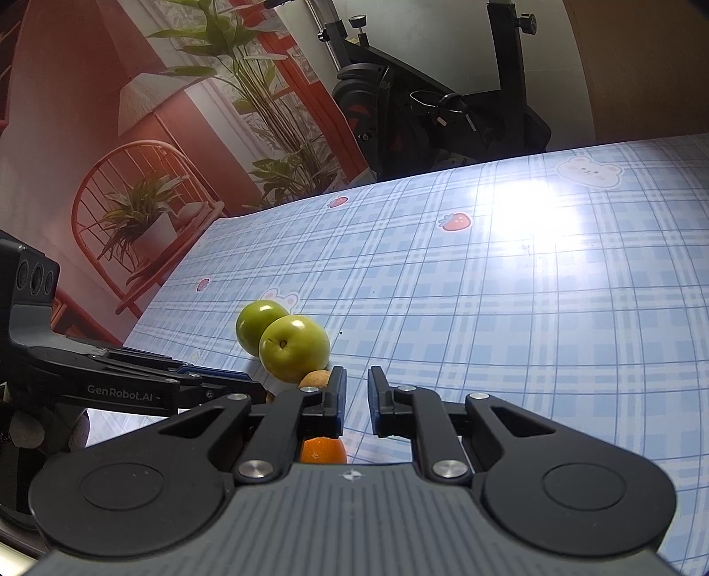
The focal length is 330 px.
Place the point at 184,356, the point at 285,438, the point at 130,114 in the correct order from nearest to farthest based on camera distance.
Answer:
the point at 285,438 < the point at 184,356 < the point at 130,114

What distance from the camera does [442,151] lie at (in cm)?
107.9

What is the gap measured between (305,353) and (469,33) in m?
1.138

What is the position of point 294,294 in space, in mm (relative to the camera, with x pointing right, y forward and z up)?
(-54, 309, 0)

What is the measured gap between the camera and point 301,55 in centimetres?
84.4

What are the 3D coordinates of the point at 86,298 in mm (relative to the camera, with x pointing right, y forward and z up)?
(-764, 728, -13)

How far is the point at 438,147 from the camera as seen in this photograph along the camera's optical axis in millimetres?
1010

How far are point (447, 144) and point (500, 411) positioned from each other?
1.028m

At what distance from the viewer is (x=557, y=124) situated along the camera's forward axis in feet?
2.680

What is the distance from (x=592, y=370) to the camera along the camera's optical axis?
13.3cm

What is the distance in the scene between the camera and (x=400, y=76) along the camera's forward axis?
0.828 metres

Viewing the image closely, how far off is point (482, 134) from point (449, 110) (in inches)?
7.43

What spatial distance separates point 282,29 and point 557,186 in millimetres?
994

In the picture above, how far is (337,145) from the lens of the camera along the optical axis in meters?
1.039

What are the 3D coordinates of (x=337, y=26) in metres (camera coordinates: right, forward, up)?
(-0.046, 0.797, 0.846)

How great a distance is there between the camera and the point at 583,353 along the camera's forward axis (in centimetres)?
14.1

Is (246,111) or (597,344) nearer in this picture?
(597,344)

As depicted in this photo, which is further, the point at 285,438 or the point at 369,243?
the point at 369,243

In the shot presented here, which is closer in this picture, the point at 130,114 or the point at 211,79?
the point at 130,114

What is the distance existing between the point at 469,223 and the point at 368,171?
980mm

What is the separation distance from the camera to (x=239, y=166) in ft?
2.931

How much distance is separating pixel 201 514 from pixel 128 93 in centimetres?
99.8

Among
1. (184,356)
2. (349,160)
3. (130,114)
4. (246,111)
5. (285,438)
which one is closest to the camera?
(285,438)
